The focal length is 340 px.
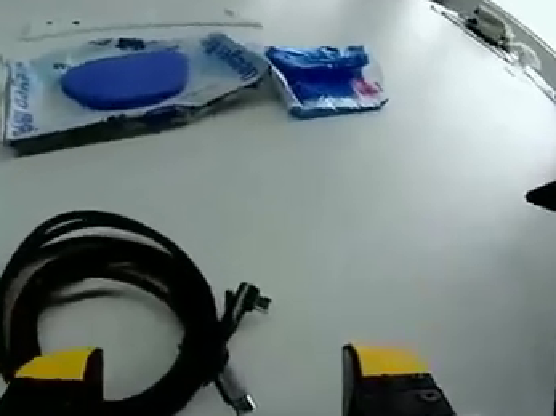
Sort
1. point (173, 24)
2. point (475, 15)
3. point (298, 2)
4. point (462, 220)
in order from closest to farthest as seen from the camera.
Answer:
point (462, 220), point (173, 24), point (298, 2), point (475, 15)

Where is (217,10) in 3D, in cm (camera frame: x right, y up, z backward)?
(-7.2, 26.3, -39.0)

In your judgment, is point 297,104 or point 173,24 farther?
point 173,24

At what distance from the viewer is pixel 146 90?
22.8 cm

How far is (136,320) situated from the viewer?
0.467ft

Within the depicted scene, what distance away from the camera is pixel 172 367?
12.6 cm

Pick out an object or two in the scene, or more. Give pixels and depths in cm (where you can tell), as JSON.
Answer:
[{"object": "blue disc", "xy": [125, 80], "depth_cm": 22.9}, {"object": "small blue packet", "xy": [329, 77], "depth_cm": 31.4}, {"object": "white round table", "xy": [422, 165], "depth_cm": 29.0}, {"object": "coiled black cable", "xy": [101, 317]}]

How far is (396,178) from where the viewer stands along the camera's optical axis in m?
0.265

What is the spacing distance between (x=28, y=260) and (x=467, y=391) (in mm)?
262

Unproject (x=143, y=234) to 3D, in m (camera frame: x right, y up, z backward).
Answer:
(-0.067, -0.014, -0.160)

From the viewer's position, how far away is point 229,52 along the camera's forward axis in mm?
276

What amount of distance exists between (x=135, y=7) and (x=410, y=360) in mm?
453

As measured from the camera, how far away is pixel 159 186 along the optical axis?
0.193 metres

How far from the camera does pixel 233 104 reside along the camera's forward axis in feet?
0.860

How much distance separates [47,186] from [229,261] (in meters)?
0.119

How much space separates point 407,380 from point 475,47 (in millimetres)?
1062

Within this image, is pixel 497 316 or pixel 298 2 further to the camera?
pixel 298 2

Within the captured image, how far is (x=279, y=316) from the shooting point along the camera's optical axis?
0.167 metres
